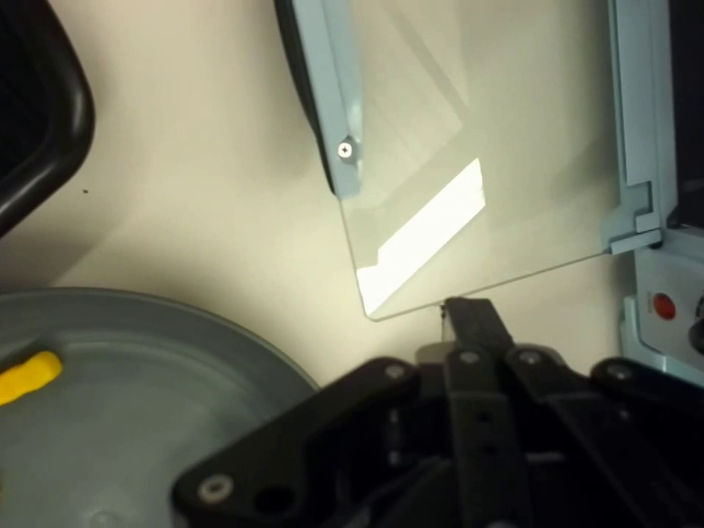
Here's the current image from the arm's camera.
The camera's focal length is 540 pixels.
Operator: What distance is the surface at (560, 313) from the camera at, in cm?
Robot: 30.7cm
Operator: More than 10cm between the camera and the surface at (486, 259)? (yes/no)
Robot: yes
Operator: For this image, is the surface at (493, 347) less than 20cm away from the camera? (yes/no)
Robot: yes
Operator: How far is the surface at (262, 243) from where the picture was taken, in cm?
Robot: 25.8cm
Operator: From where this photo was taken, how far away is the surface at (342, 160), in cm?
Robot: 20.9cm
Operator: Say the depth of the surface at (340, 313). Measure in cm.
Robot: 27.6cm
